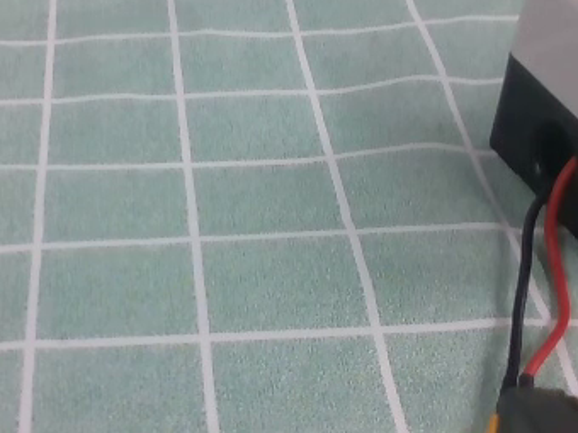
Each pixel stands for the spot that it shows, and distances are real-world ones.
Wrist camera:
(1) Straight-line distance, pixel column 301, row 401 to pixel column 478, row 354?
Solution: In the real scene, pixel column 301, row 401 and pixel column 478, row 354 are separated by 51 millimetres, point to point.
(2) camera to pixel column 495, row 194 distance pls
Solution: Pixel column 495, row 194 lies at roughly 340 millimetres from the camera.
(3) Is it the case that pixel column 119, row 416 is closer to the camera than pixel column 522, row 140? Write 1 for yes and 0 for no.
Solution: 1
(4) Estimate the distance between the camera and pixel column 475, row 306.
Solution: Relative to the camera, pixel column 475, row 306 sits at a depth of 302 millimetres.
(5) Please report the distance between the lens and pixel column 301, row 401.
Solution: Seen from the camera, pixel column 301, row 401 lies at a depth of 277 millimetres.
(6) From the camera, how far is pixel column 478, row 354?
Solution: The estimated depth of pixel column 478, row 354 from the camera is 288 millimetres.
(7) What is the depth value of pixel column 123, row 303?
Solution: Seen from the camera, pixel column 123, row 303 lies at a depth of 307 millimetres.
